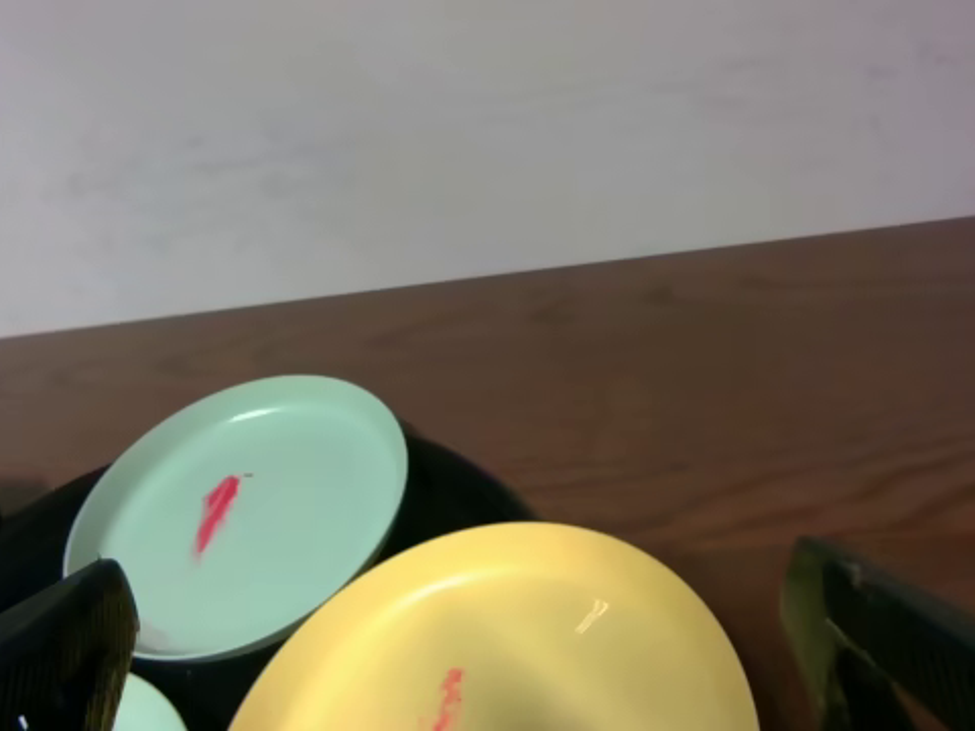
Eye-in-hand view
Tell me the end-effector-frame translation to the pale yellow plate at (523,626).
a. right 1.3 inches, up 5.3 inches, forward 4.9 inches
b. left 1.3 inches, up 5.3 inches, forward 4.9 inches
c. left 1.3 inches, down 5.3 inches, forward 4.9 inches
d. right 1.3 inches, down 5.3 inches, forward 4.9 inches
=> d.
